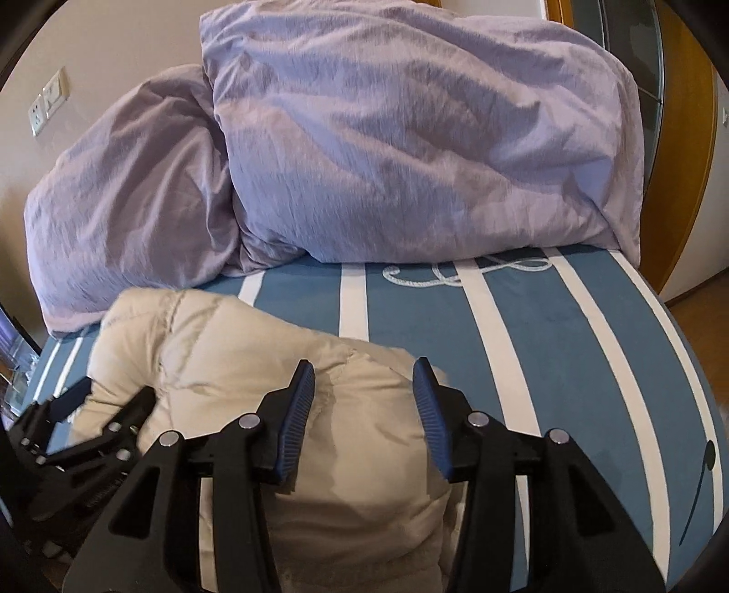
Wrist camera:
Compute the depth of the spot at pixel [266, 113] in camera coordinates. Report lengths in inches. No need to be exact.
9 in
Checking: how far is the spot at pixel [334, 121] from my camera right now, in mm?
221 mm
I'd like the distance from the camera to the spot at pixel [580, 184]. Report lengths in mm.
253 mm
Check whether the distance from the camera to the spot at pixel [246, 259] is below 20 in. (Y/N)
Y
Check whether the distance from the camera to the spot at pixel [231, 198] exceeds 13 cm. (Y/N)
Y
